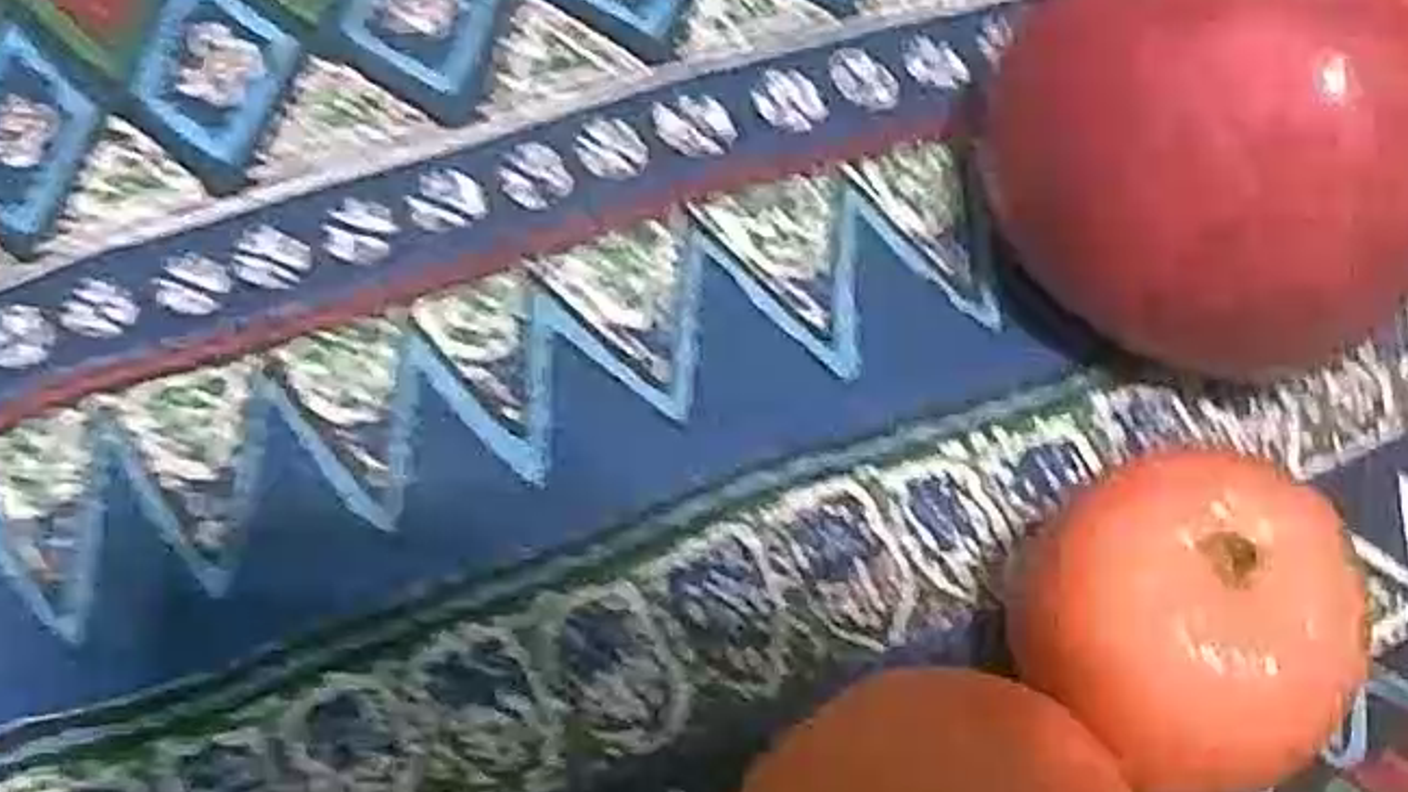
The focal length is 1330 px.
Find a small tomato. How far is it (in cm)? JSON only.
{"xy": [1192, 621], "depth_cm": 14.5}
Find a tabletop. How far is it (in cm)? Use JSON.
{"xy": [5, 487], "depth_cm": 16.4}
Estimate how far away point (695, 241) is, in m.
0.203
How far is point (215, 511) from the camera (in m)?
0.173
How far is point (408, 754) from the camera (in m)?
0.165
